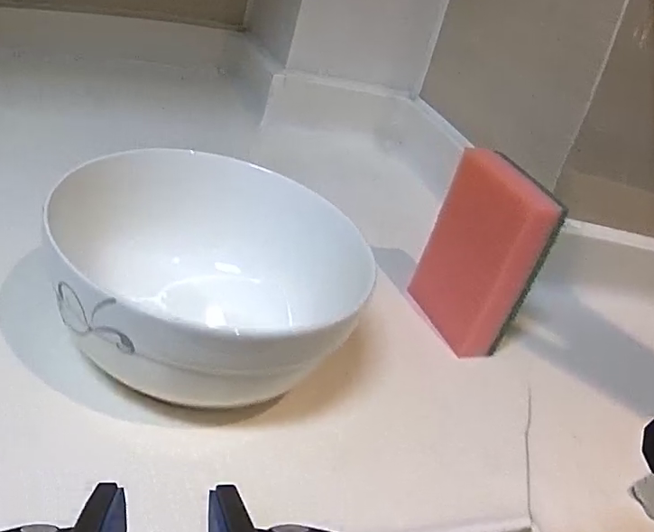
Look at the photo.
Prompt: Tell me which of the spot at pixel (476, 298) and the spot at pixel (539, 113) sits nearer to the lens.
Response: spot at pixel (476, 298)

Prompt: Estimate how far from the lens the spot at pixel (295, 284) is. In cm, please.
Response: 38.7

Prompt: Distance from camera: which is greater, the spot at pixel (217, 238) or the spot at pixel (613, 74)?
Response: spot at pixel (613, 74)

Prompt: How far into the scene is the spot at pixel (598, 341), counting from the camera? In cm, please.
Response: 52.0

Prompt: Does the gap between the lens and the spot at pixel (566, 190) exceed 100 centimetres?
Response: no

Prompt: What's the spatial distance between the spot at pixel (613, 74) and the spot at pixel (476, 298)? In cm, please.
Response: 21.8

